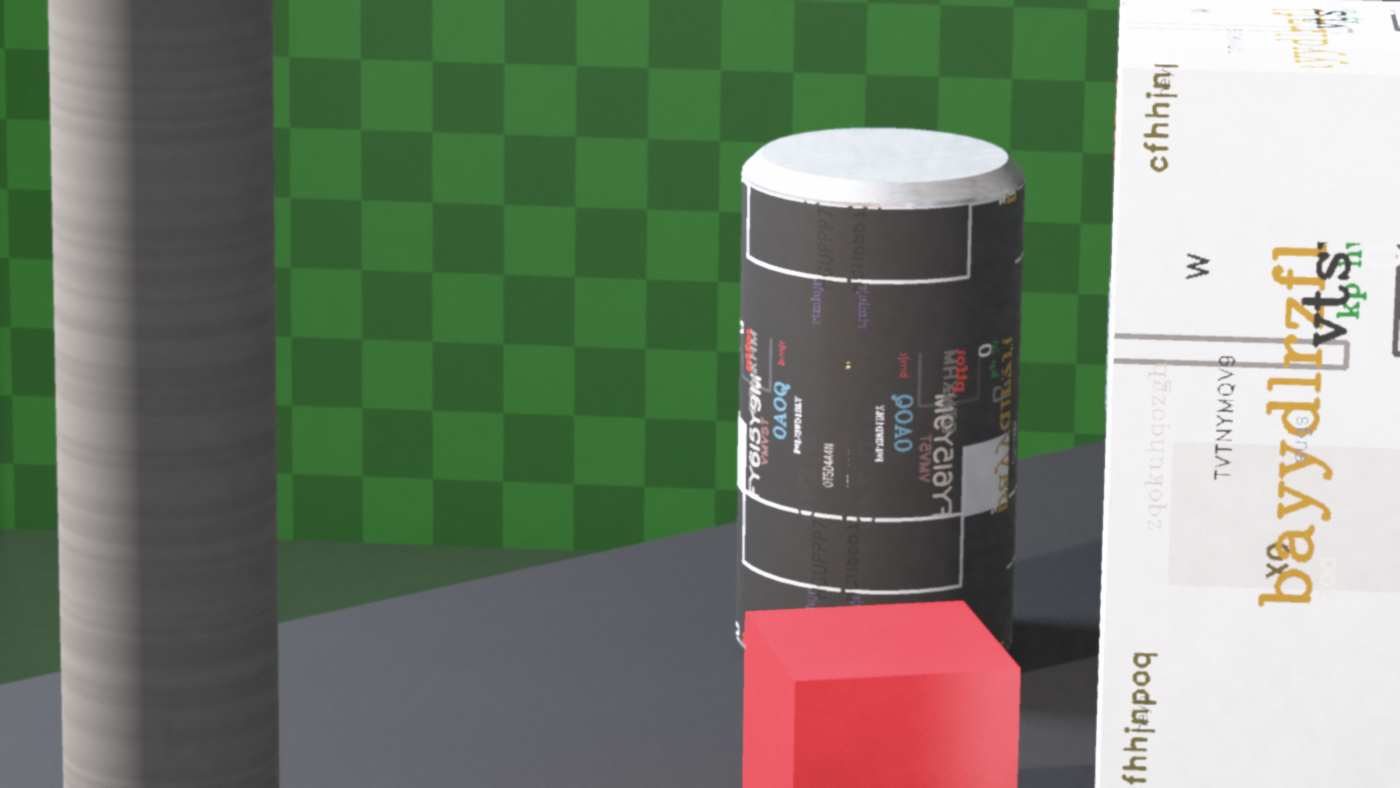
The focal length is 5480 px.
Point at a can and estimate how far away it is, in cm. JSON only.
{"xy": [879, 373], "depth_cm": 126.1}
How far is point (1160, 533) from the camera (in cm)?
107.8
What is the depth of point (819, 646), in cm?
115.8
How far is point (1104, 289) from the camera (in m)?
4.50
